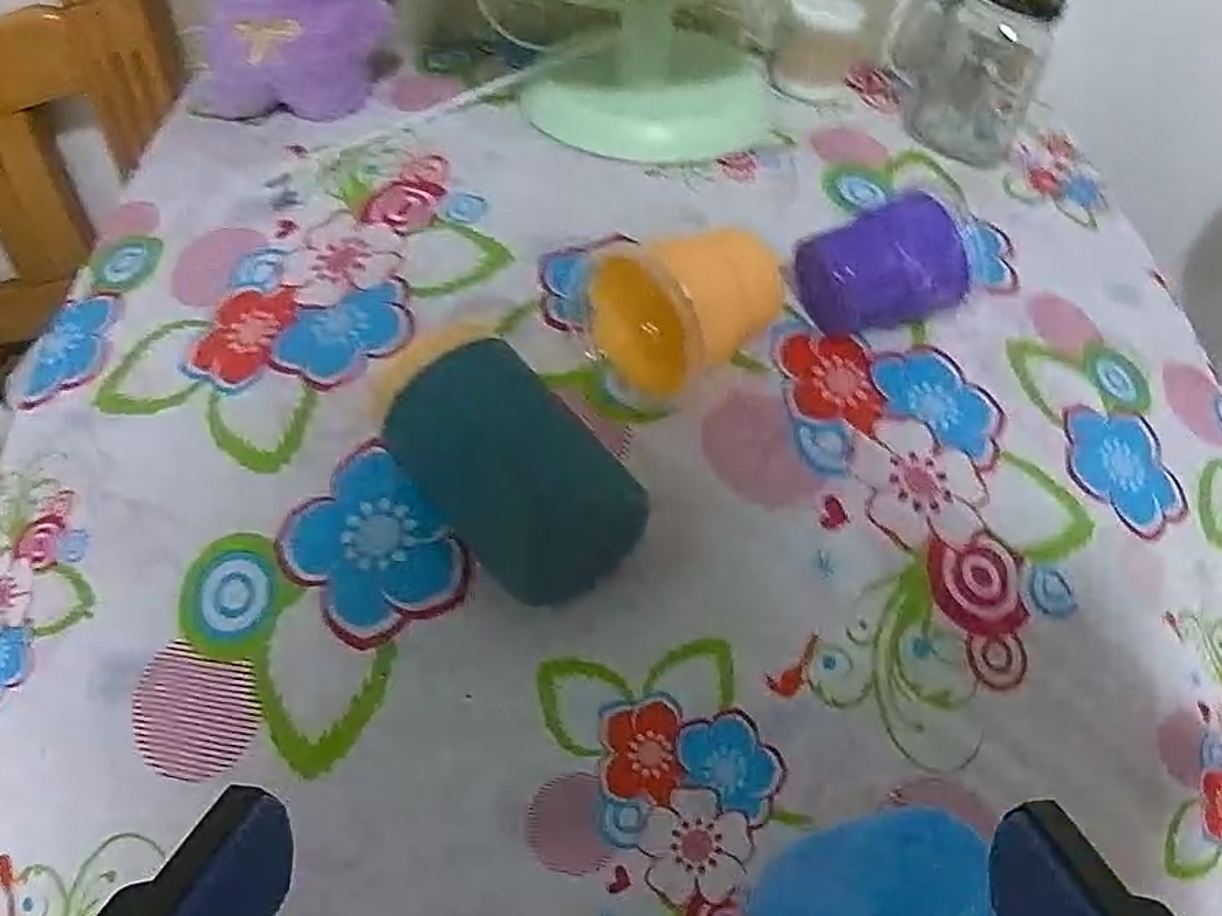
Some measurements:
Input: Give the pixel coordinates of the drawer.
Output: I don't see the drawer anywhere in the frame.
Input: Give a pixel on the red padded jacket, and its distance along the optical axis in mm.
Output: This image doesn't seem to have a red padded jacket in it.
Input: Locate a blue cup and estimate the distance from the camera (mm).
Output: (868, 913), 214 mm
